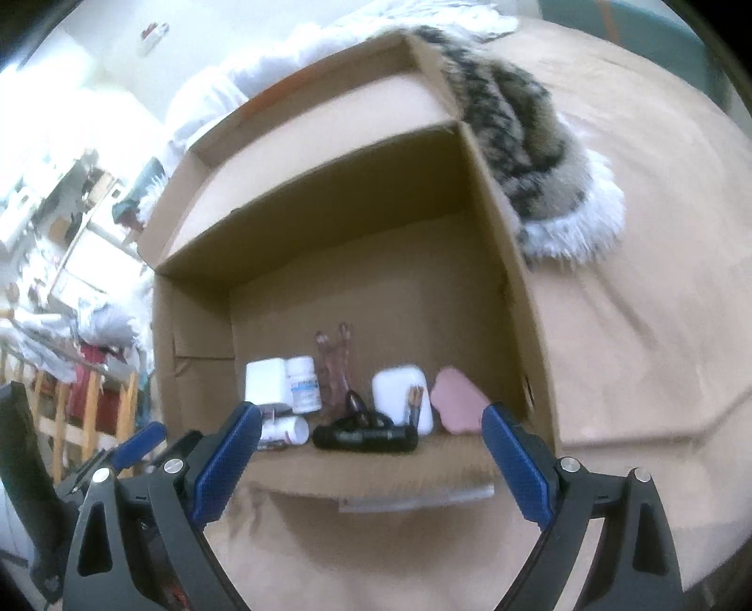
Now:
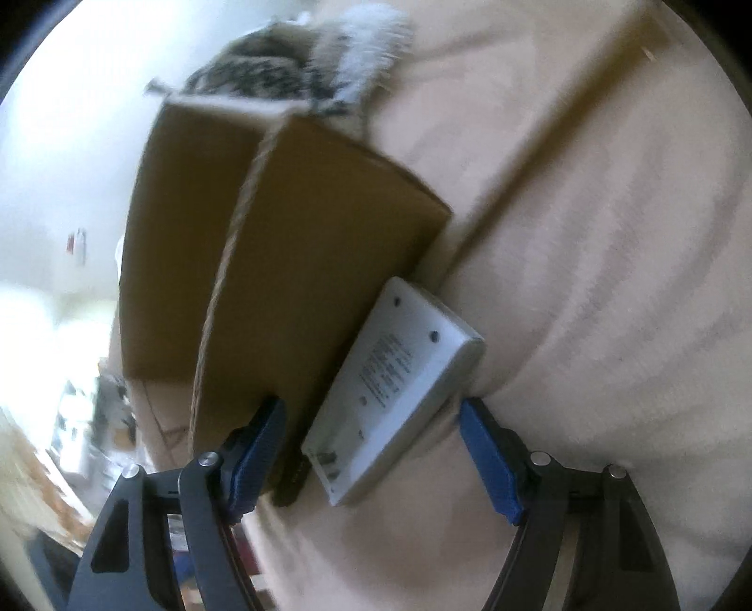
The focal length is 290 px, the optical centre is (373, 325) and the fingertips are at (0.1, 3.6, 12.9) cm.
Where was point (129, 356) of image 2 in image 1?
[175, 257]
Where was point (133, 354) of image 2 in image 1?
[179, 256]
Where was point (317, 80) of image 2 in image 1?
[531, 197]
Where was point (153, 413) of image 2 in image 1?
[172, 331]
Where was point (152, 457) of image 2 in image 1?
[159, 378]
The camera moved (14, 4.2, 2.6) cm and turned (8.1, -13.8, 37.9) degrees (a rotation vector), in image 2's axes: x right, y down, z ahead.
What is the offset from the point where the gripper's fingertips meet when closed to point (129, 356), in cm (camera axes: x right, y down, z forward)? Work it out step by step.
Match in image 1: (175, 257)
Lens distortion: too large to triangulate
Depth by eye ~ 21.7 cm
Right of the camera ~ -25.0 cm
Down from the camera ~ 3.1 cm
From the fingertips = (right, down, depth) - fingertips = (-25.0, 3.1, 21.7) - (0.1, 3.6, 12.9) = (-25.1, -0.5, 8.8) cm
Is that point where the fingertips would close? no
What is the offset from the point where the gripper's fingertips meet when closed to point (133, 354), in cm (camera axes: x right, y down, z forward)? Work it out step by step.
Match in image 1: (179, 256)
Lens distortion: too large to triangulate
Depth by eye ~ 22.0 cm
Right of the camera ~ -24.7 cm
Down from the camera ~ 2.9 cm
From the fingertips = (right, down, depth) - fingertips = (-24.7, 2.9, 22.0) - (0.1, 3.6, 12.9) = (-24.8, -0.7, 9.1) cm
Is that point where the fingertips would close? no
